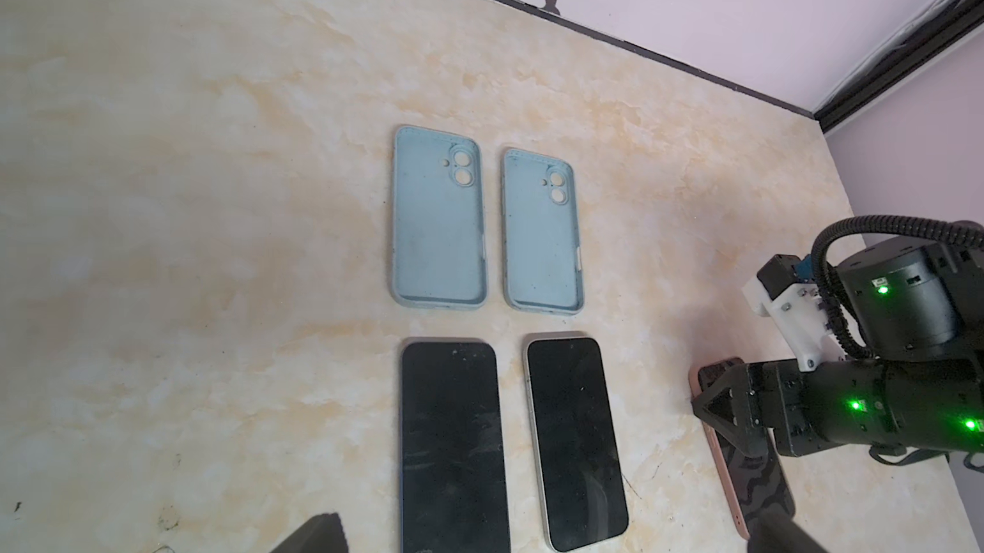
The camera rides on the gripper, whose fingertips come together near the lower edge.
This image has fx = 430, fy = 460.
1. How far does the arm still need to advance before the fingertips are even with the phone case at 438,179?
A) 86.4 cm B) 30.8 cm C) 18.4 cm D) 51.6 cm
B
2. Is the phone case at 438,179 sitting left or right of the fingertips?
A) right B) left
B
